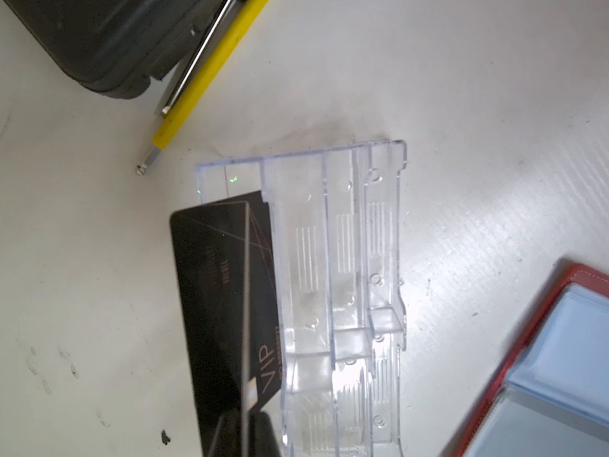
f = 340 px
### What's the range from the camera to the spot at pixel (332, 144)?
approximately 8.3 in

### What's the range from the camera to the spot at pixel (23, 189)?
approximately 7.4 in

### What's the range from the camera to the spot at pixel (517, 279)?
approximately 9.6 in

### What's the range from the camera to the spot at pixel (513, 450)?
approximately 10.2 in

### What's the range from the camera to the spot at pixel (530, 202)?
approximately 9.3 in

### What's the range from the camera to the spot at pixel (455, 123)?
approximately 8.6 in

